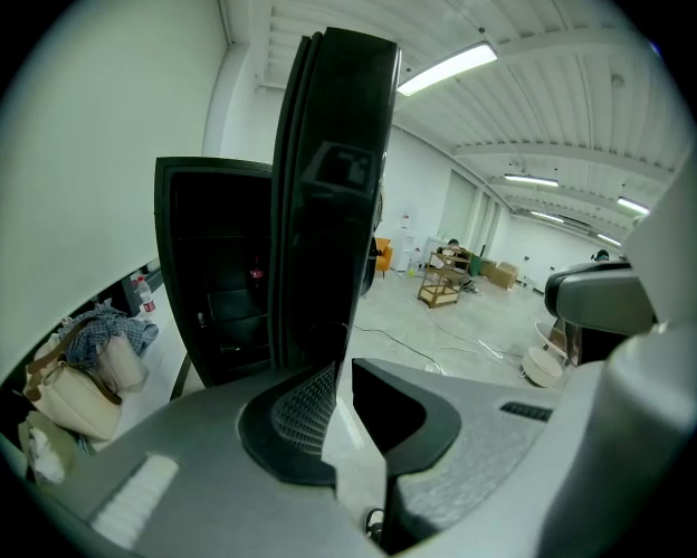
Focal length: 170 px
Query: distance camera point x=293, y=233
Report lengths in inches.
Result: 3.4
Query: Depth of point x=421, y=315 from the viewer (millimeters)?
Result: 1894
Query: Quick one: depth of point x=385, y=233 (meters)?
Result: 3.156
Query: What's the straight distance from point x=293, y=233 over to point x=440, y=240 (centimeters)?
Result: 419.0
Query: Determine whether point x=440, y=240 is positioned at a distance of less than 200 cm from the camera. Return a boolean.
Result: false
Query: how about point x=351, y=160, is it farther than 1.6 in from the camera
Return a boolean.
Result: true
